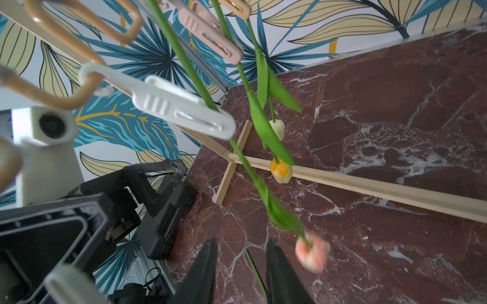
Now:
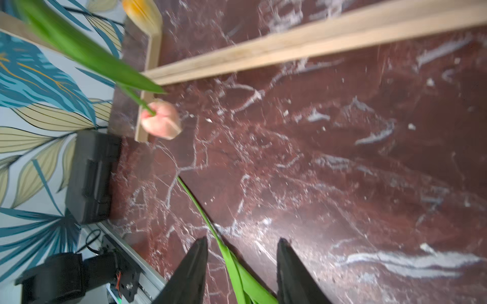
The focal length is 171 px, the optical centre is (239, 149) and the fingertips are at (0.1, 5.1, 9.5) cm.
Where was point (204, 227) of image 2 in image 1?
out of view
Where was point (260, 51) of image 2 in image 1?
[348, 184]
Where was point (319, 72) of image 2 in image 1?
[401, 215]
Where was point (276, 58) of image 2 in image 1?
[360, 191]
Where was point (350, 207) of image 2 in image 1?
out of view
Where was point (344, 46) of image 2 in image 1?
[426, 207]
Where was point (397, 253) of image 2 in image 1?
out of view
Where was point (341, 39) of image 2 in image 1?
[423, 203]
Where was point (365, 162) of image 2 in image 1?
out of view
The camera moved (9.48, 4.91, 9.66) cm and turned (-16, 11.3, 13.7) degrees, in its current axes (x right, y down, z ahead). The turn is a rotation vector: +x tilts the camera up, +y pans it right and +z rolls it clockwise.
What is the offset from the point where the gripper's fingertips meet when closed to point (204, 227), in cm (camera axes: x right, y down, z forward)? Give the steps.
Match in image 1: out of view, so can't triangulate
Estimated depth ≈ 29.3 cm
Right of the camera ≈ -6.0 cm
Down from the camera ≈ 12.4 cm
Offset = (right, down, depth) − fingertips = (-6.0, 12.4, 29.3) − (0.1, 5.1, 9.5) = (-6.1, 7.3, 19.8) cm
Is that point where the fingertips would close? no
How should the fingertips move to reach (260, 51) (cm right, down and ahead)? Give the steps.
Match in image 1: (348, 184)
Lens distortion: small, but non-square pixels can throw off triangulation
Estimated depth ≈ 22.2 cm
Right of the camera ≈ 2.8 cm
Down from the camera ≈ -11.9 cm
Offset = (right, down, depth) − fingertips = (2.8, -11.9, 22.2) − (0.1, 5.1, 9.5) = (2.7, -17.0, 12.7) cm
Is that point where the fingertips would close? no
